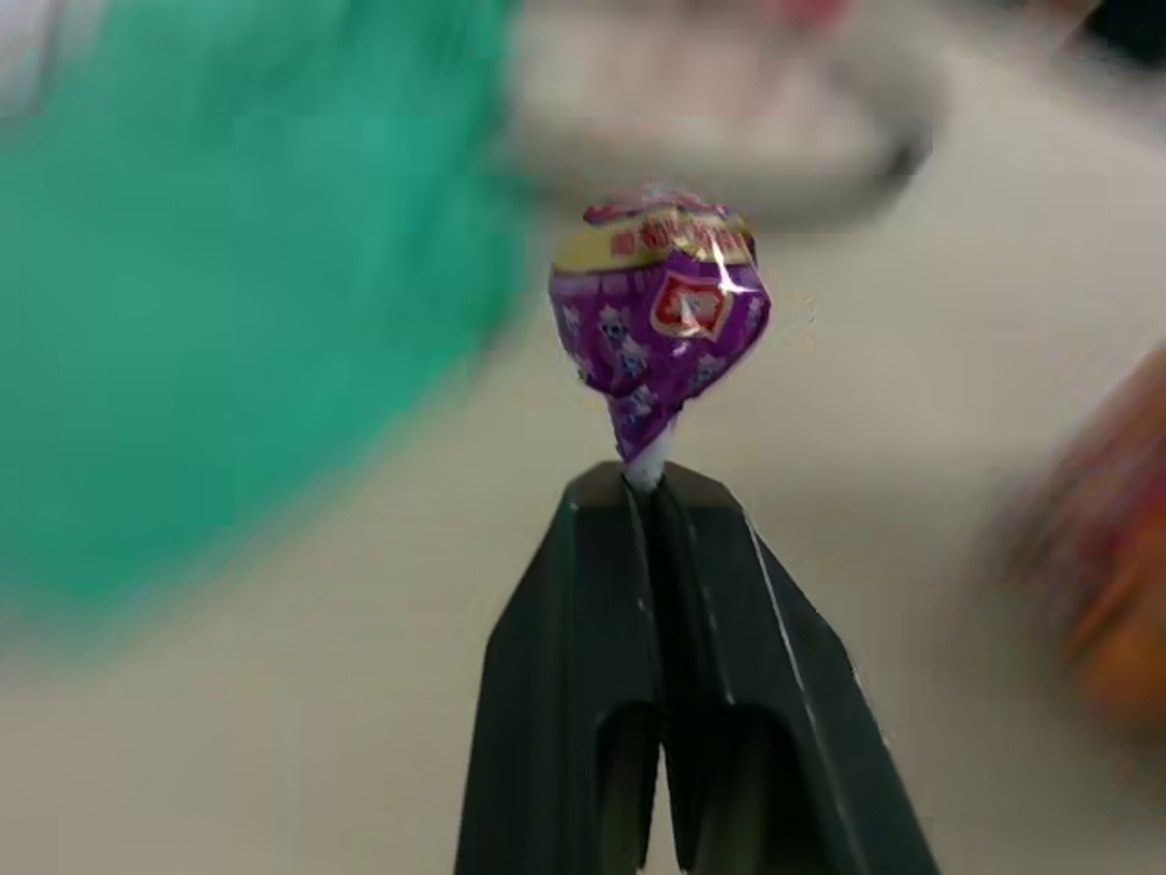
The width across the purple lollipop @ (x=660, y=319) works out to 0.029 metres.
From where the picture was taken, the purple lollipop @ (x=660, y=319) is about 0.084 metres away.
